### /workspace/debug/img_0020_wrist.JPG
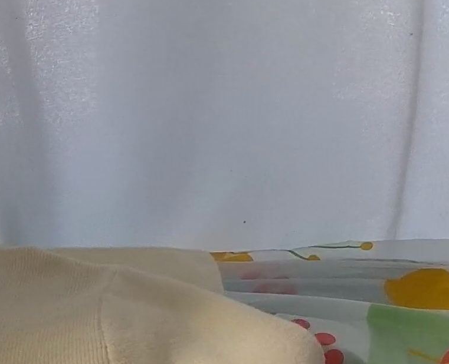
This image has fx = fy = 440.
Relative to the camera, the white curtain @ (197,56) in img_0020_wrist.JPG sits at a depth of 292 mm.
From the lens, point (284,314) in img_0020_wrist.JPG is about 252 mm away.
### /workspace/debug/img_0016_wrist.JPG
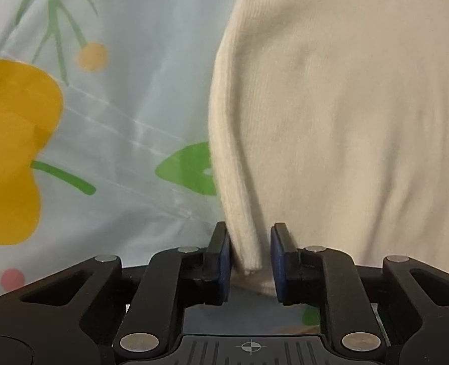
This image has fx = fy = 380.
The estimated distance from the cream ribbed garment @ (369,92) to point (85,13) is 177 mm.
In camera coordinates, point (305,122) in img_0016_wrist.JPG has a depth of 199 mm.
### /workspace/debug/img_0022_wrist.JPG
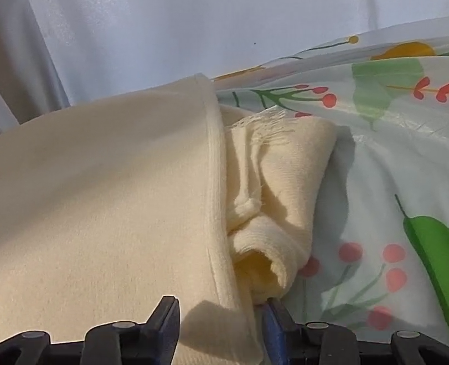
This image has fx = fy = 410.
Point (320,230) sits 215 mm from the camera.
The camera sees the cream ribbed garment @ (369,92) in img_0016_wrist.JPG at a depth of 227 mm.
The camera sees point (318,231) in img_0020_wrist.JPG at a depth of 364 mm.
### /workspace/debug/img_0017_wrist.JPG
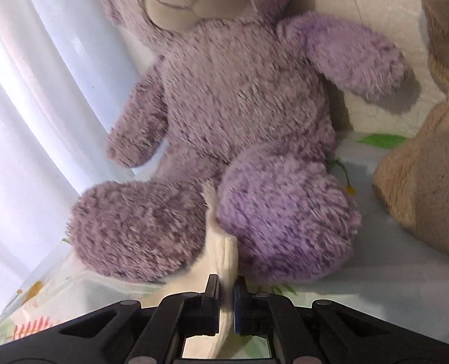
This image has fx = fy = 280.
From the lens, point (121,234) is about 198 mm away.
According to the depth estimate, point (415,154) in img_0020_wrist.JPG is 327 mm from the camera.
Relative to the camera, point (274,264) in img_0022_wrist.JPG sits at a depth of 178 mm.
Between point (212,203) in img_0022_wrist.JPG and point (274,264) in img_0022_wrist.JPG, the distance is 45 mm.
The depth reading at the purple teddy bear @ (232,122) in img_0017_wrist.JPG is 239 mm.
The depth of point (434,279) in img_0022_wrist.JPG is 172 mm.
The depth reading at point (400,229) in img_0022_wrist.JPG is 199 mm.
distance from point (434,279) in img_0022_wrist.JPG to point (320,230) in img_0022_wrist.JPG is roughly 67 mm
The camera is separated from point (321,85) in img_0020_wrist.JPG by 305 mm.
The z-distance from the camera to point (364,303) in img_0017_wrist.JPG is 142 mm.
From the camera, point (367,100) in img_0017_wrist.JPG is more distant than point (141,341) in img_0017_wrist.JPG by 205 mm.
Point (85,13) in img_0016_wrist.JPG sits 157 mm from the camera.
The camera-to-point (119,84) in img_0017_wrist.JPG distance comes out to 430 mm.
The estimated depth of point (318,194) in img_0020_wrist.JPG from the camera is 349 mm.
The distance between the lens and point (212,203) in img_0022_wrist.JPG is 203 mm.
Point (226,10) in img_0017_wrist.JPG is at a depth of 212 mm.
